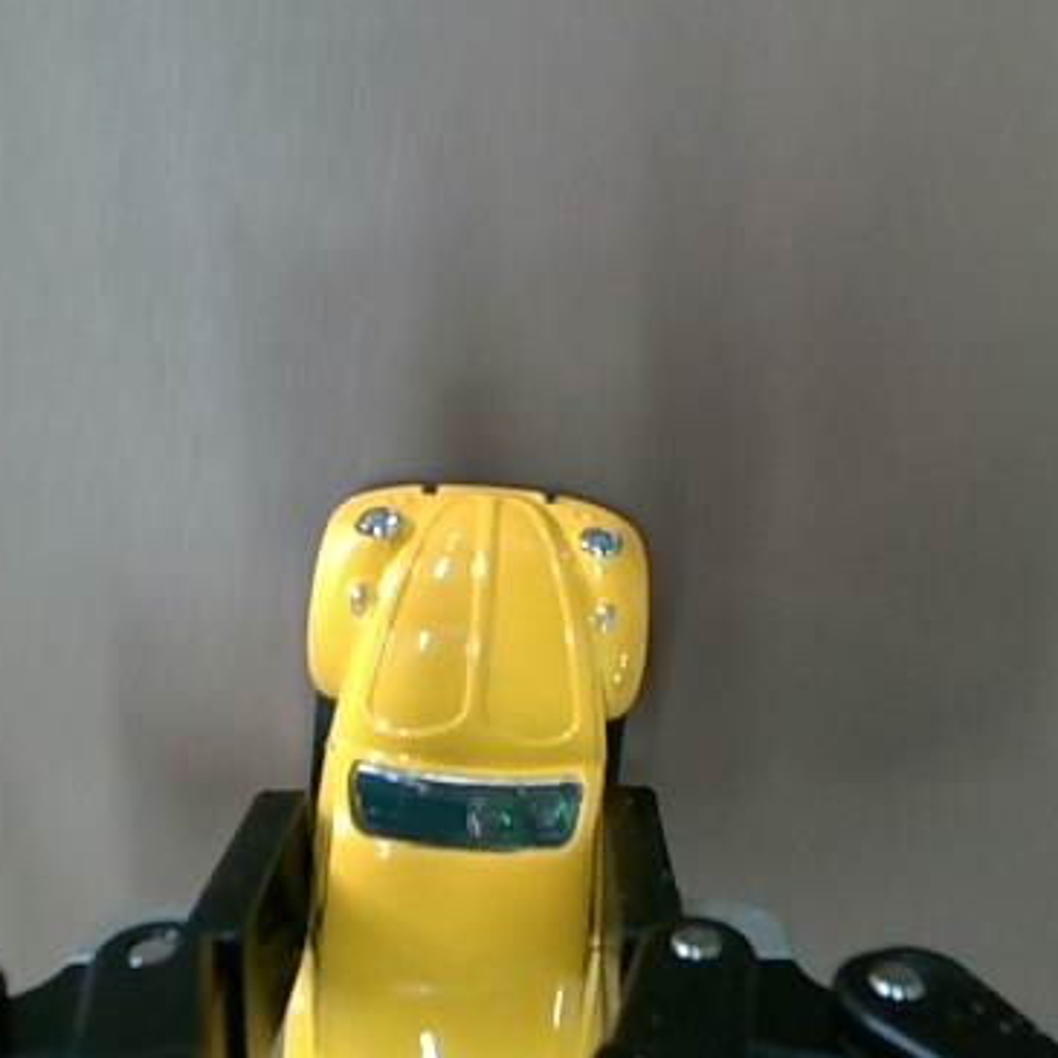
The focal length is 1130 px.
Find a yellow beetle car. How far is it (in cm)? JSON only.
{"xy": [476, 621], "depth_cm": 13.9}
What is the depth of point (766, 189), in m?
0.163
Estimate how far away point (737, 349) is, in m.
0.165
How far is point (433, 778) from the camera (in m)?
0.136
